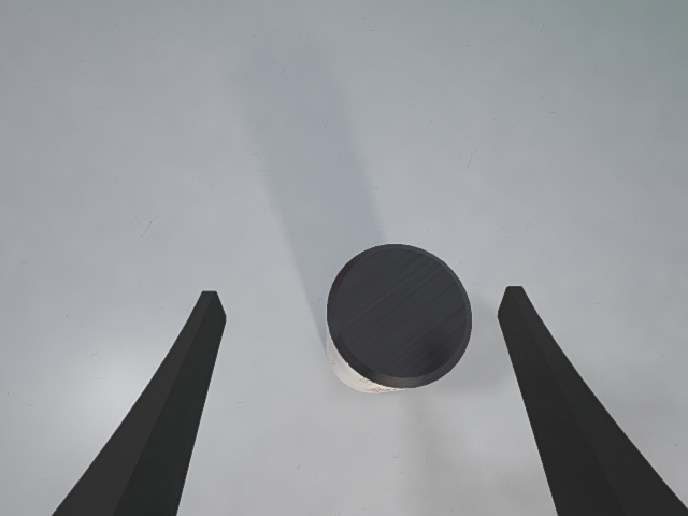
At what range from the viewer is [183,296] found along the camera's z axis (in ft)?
0.943

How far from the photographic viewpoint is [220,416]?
25.9cm

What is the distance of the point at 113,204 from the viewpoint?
311 mm

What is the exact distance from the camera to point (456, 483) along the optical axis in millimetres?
252

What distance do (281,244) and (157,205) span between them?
10.9 centimetres

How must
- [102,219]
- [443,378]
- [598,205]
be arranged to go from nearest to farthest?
[443,378]
[102,219]
[598,205]

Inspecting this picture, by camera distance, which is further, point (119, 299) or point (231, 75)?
point (231, 75)

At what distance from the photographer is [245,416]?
260 millimetres

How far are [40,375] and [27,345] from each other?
0.025 meters

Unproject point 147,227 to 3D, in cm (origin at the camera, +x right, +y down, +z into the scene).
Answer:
(-15.9, -2.5, 30.6)

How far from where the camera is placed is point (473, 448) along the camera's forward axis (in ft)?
0.851

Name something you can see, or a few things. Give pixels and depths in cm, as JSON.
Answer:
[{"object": "can", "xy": [396, 319], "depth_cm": 16.5}]

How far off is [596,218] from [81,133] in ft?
1.501

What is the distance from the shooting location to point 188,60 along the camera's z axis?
1.210 ft

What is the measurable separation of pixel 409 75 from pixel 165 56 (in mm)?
240

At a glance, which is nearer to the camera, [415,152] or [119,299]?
[119,299]

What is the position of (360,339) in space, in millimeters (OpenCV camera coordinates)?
(7, 35, 161)

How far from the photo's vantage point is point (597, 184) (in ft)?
1.117
